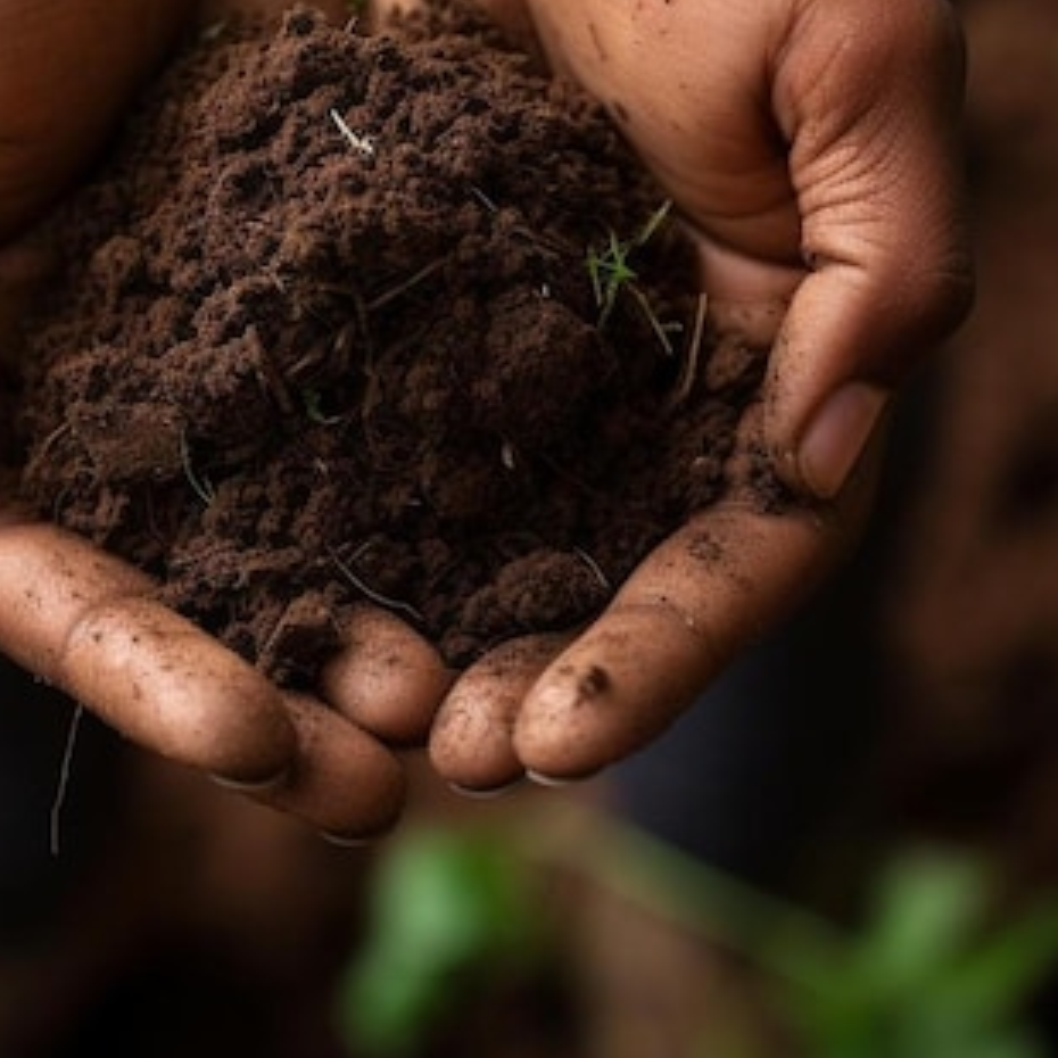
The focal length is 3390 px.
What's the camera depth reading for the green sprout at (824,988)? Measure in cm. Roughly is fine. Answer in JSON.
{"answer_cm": 77}
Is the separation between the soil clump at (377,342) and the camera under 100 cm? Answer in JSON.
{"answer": true}
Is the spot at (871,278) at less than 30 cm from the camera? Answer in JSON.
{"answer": false}
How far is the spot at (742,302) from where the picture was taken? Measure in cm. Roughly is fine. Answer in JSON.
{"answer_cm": 56}
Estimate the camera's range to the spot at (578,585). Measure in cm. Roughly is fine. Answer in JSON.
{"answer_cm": 53}
